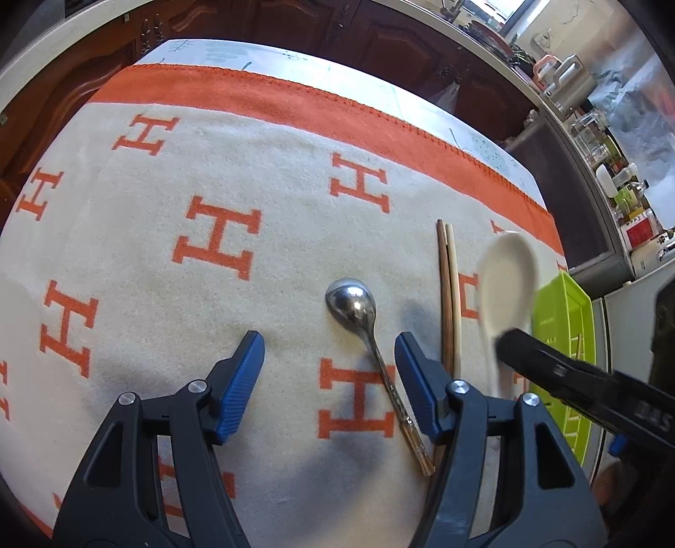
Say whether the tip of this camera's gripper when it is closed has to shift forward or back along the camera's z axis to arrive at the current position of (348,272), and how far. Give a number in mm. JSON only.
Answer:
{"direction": "forward", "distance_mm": 22}

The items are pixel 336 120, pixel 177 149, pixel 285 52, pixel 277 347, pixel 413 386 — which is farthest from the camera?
pixel 285 52

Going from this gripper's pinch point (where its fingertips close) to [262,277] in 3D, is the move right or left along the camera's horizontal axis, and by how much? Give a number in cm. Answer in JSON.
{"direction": "left", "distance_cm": 3.6}

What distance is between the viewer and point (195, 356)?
108 millimetres

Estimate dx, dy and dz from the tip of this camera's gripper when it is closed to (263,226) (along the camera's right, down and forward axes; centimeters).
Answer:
(-3.9, -5.6, 1.5)

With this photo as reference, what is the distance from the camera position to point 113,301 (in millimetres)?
100

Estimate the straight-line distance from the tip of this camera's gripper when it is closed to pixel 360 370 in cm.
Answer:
2.9

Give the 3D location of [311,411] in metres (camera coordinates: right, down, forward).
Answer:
(-0.010, 0.075, 0.116)

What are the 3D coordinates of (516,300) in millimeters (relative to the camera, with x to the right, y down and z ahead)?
(98, 20, 111)

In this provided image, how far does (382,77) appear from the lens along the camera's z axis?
0.670 meters

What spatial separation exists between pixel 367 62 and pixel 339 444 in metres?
0.893

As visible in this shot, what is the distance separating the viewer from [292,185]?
0.163 m

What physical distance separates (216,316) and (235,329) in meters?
0.012

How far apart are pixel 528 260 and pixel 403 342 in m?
0.082

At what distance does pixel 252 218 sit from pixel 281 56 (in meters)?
0.248

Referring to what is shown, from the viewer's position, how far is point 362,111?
0.224 meters

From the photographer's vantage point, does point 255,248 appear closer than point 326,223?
Yes

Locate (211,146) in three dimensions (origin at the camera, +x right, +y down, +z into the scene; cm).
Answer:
(-8.3, -8.1, 15.4)

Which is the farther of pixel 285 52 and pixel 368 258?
pixel 285 52

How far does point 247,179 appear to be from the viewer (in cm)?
15.3

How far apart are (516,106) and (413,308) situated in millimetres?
1003

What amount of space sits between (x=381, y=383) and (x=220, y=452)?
0.095 metres

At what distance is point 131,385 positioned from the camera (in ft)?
0.293

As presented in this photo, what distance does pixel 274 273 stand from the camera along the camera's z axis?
13.7cm

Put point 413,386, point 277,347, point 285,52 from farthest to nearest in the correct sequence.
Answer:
point 285,52
point 277,347
point 413,386

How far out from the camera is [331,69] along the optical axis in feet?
0.836

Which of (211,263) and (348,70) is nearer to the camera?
(211,263)
